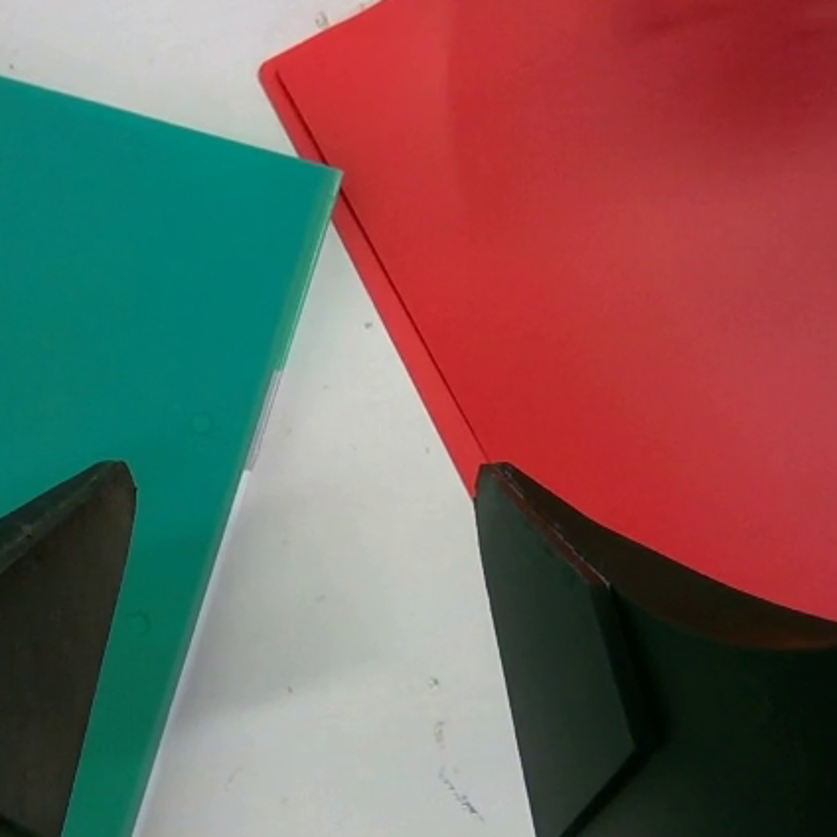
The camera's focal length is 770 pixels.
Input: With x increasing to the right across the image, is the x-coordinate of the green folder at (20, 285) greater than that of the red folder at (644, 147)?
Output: no
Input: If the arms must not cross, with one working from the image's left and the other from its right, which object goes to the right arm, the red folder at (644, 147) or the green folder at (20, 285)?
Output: the red folder
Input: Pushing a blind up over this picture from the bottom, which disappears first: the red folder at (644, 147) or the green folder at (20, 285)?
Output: the green folder
